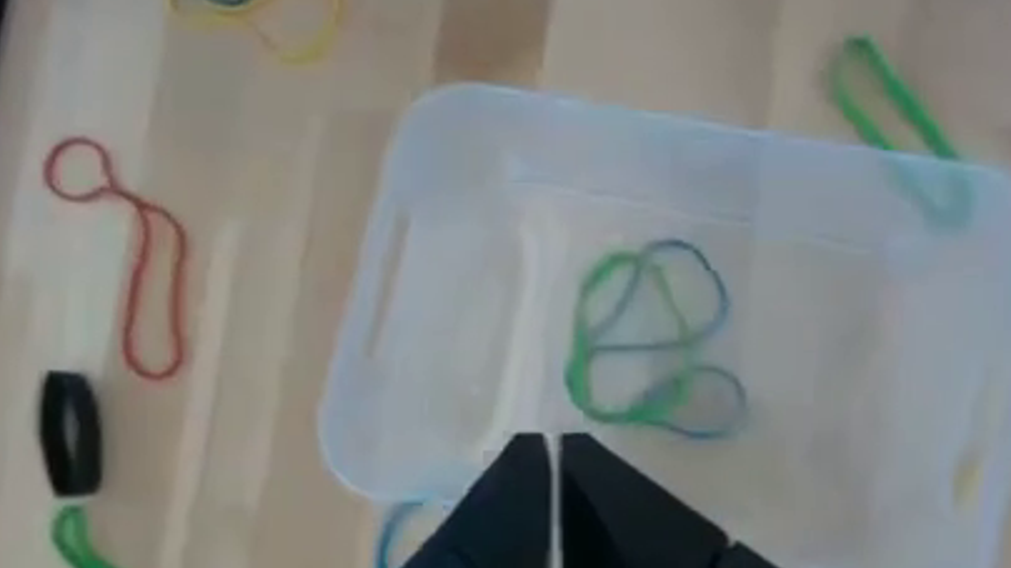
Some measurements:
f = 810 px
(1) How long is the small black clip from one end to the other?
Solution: 5.5 centimeters
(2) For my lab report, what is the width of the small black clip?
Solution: 2.7 centimeters
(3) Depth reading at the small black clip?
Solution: 36.7 centimeters
